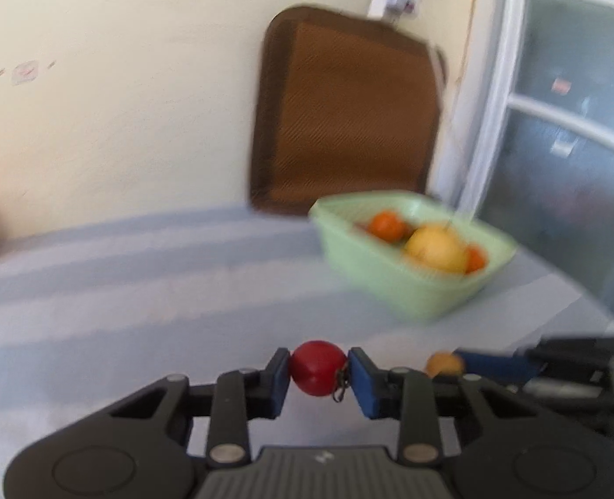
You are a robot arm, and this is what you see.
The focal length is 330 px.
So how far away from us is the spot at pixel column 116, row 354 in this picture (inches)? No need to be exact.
7 inches

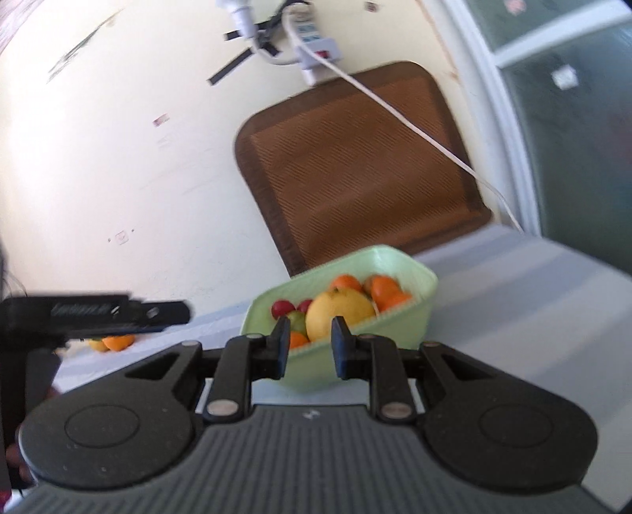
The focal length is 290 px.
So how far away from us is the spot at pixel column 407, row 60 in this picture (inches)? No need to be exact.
17 inches

